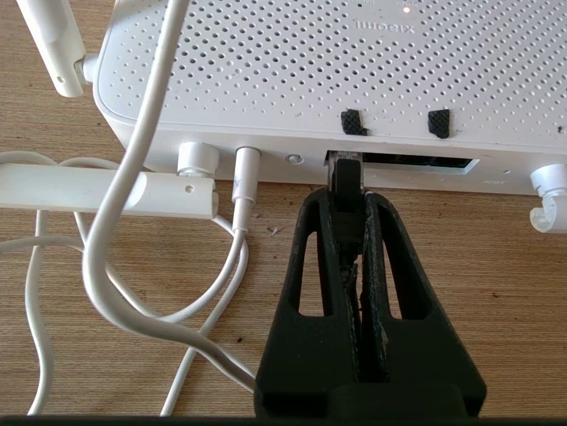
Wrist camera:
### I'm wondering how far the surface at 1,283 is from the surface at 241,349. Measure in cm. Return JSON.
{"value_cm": 9}

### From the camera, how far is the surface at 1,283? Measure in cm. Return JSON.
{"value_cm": 14}

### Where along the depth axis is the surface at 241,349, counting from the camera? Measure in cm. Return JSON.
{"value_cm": 13}

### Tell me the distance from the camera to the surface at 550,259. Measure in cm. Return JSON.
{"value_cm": 15}

